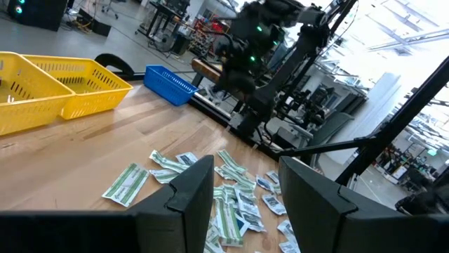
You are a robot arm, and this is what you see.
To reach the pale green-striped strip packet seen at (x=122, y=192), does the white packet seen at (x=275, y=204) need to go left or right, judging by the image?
left

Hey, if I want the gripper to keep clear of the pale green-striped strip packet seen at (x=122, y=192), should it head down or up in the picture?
up

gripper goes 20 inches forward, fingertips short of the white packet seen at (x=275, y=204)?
No.

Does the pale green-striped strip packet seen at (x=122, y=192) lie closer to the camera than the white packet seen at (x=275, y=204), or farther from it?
closer

